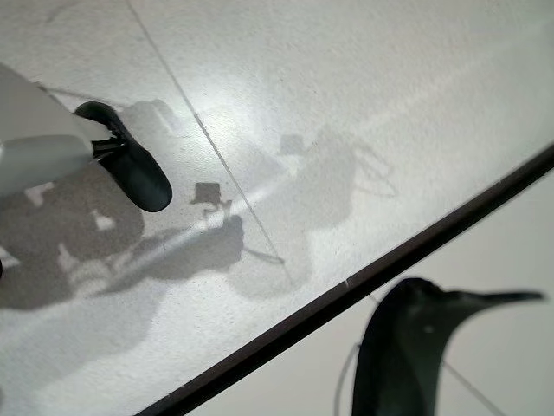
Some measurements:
### How far is the point at (149, 125) from where the picture was taken, in millimetres? Tell me briefly.
Estimated at 268 millimeters.

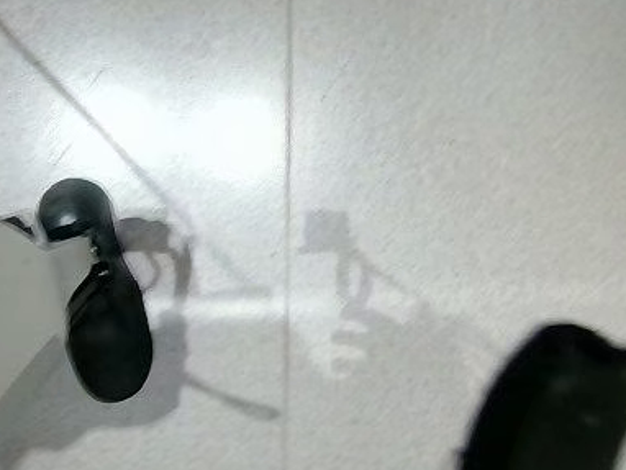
### How far is the point at (377, 182) from where the picture was taken, in millimetres? Tell me briefly.
Estimated at 286 millimeters.

